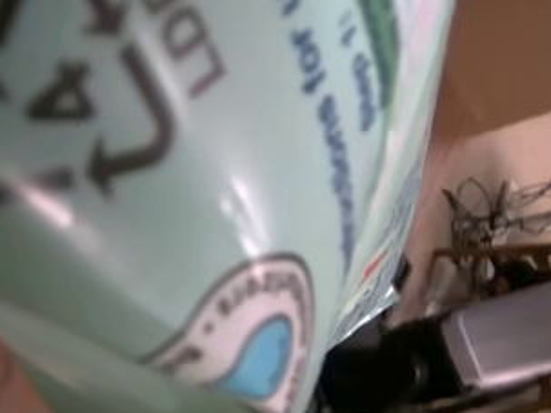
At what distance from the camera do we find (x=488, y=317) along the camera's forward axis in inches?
17.45

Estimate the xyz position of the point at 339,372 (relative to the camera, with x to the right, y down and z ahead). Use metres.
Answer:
(0.054, 0.147, 0.533)

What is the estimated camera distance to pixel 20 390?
0.392 metres

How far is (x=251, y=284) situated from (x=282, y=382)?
0.047 ft

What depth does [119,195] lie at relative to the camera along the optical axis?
59mm

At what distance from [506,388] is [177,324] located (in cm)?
43.0

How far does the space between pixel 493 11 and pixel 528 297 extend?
46.8cm

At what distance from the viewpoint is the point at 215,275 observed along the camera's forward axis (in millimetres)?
67

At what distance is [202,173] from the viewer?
0.063 m

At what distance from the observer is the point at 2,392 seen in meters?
0.383

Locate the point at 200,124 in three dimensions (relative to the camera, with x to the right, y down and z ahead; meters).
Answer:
(-0.008, -0.009, 0.062)

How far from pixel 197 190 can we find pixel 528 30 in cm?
80.3

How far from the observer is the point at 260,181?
6.9 cm

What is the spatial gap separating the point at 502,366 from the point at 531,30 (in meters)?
0.489

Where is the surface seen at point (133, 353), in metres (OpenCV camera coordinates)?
(-0.016, 0.016, 0.063)

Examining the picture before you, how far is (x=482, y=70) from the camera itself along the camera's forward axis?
2.737 ft

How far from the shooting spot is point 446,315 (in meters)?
0.467

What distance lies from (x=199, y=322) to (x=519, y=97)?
33.66 inches
